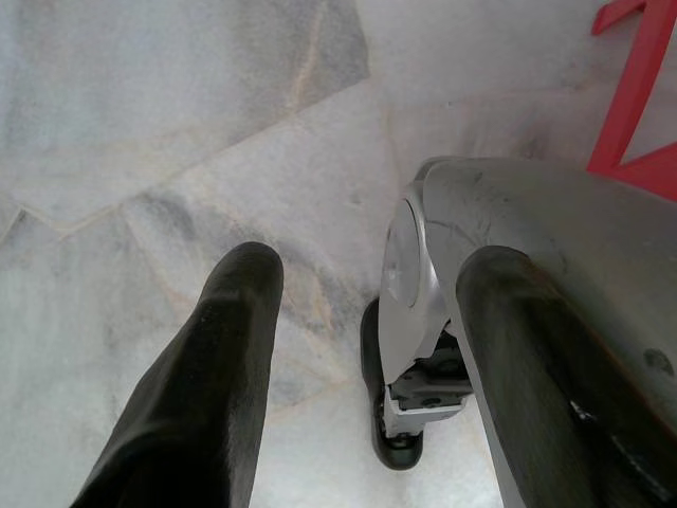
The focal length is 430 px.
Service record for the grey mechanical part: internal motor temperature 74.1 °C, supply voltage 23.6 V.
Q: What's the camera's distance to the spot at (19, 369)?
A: The z-distance from the camera to the spot at (19, 369) is 558 millimetres.
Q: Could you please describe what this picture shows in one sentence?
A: Two dark gripper fingers reach over a pale marble-like floor, with a grey mechanical part with a black foot-like end between and behind them and part of a red object at the top right.
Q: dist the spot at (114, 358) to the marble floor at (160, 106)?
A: The actual distance between the spot at (114, 358) and the marble floor at (160, 106) is close to 333 millimetres.
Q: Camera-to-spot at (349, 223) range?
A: The distance between the lens and the spot at (349, 223) is 552 millimetres.
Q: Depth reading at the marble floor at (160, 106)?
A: From the viewpoint of this photo, the marble floor at (160, 106) is 555 millimetres away.
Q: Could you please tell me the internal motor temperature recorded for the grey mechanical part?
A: 74.1 °C
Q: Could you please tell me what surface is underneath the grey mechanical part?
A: The pale marble-like floor
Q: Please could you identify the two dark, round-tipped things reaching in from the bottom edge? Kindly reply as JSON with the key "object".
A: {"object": "gripper fingers"}
